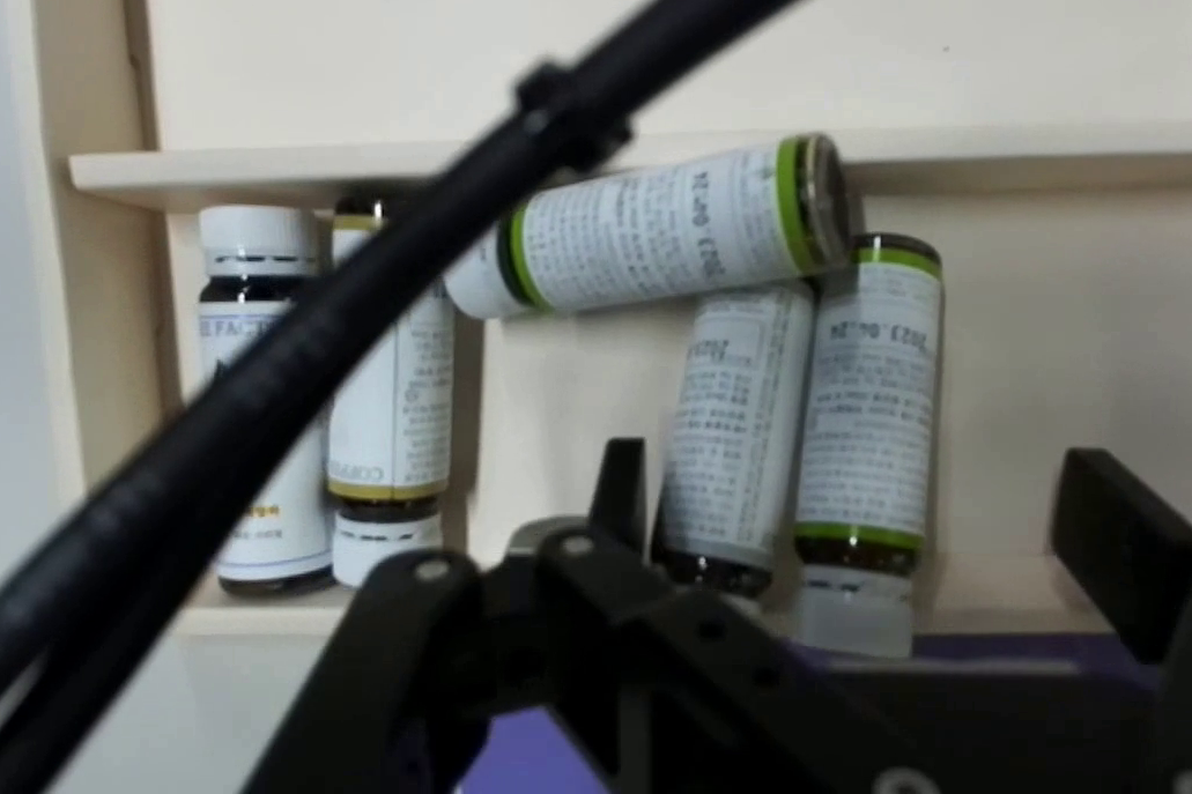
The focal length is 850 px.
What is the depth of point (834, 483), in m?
0.16
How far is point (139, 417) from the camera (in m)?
0.17
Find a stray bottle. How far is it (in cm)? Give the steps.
Position in the image: (876, 327)
Edges: (804, 437), (930, 449)
Size in the image = sqrt((930 - 804)^2 + (449 - 437)^2) = 127 px
Actual size: about 2.5 cm
Distance = focal length * actual size / size in the image = 850 * 2.5 / 127 = 16.7 cm
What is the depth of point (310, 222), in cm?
17.4
